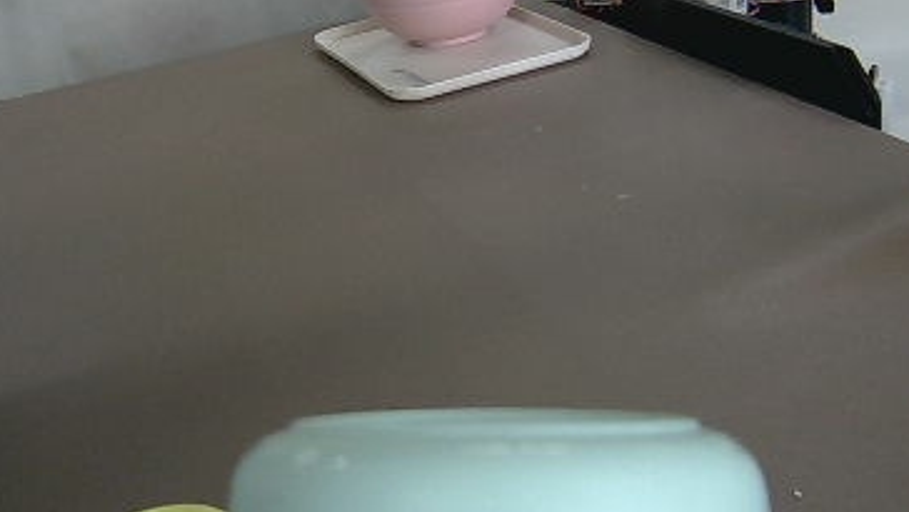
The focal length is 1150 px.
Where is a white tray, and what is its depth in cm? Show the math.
Pixel: (523, 43)
Edges: (342, 64), (589, 43)
Size in the image = sqrt((589 - 342)^2 + (64 - 43)^2) = 248 px
Physical size ≈ 25.5 cm
Distance from the camera = focal length * physical size / size in the image = 1150 * 25.5 / 248 = 118.2 cm
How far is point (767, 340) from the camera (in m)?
0.610
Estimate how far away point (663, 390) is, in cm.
58.6
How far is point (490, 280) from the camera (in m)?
0.728
